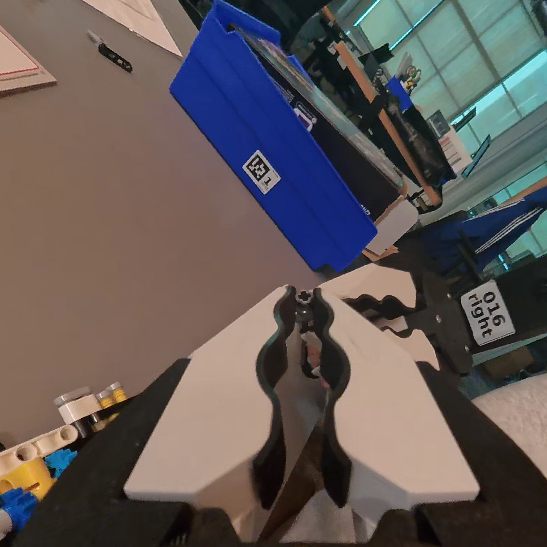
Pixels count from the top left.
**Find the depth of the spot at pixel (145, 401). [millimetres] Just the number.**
83

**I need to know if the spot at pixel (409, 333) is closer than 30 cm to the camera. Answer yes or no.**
Yes.

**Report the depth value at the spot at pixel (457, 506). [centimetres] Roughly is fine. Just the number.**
5

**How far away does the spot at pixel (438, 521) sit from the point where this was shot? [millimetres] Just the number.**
52

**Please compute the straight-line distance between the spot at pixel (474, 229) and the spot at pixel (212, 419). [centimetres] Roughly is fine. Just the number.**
266

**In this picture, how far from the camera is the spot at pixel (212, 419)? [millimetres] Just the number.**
76

